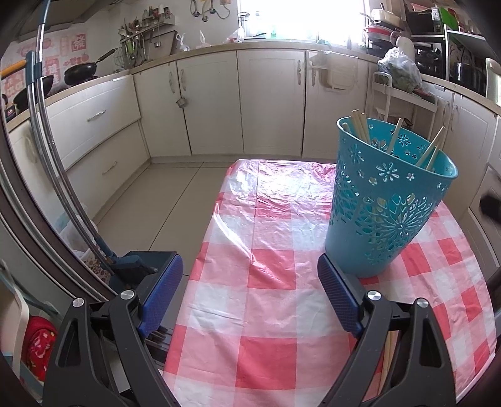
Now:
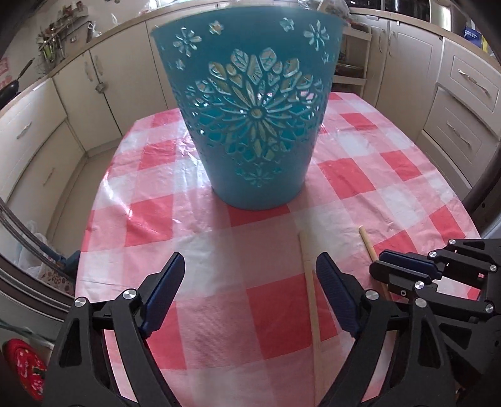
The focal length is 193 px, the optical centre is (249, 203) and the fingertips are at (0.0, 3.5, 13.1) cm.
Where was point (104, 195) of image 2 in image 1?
[218, 231]
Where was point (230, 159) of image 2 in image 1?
[367, 246]
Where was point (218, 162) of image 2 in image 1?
[354, 243]
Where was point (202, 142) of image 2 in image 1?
[351, 228]
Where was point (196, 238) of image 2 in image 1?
[316, 292]
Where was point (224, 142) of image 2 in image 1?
[371, 235]
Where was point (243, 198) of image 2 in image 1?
[355, 269]
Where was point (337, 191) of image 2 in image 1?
[408, 270]
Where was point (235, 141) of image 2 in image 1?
[378, 237]
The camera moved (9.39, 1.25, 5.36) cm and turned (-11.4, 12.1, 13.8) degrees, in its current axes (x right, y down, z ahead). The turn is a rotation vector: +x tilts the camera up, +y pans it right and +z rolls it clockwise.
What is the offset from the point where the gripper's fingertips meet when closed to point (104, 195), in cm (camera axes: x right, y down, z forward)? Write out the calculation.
Match in image 1: (218, 231)
Lens distortion: too large to triangulate
Depth by eye ~ 19.5 cm
Right of the camera ~ -18.5 cm
Down from the camera ~ -1.0 cm
From the fingertips = (right, down, depth) - fingertips = (-18.5, -1.0, 19.5) - (0.0, 3.5, 13.1) = (-18.5, -4.5, 6.4) cm
Would closing now pinch that exact spot? no
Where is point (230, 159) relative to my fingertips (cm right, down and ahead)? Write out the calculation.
Match in image 1: (367, 246)
Lens distortion: too large to triangulate
Depth by eye ~ 12.8 cm
Right of the camera = (x - centre x) * depth / focal length = (230 - 249) * 12.8 / 193 = -1.3 cm
Down from the camera = (y - centre y) * depth / focal length = (159 - 203) * 12.8 / 193 = -2.9 cm
From the fingertips = (right, down, depth) - fingertips = (-1.3, -2.9, 12.8) - (0.0, 3.5, 13.1) = (-1.3, -6.4, -0.3) cm
Would closing now pinch that exact spot? no
